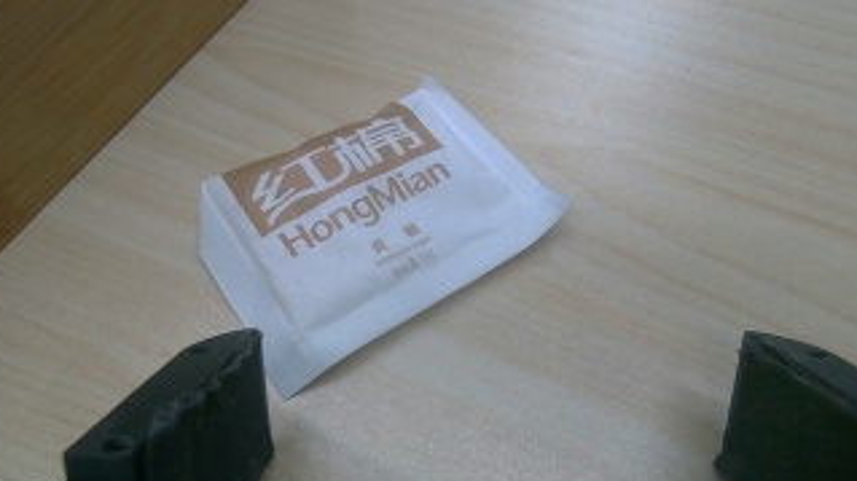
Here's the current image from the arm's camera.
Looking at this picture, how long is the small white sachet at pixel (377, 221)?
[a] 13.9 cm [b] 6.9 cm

b

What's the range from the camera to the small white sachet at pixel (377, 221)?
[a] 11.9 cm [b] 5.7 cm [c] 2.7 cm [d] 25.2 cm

a

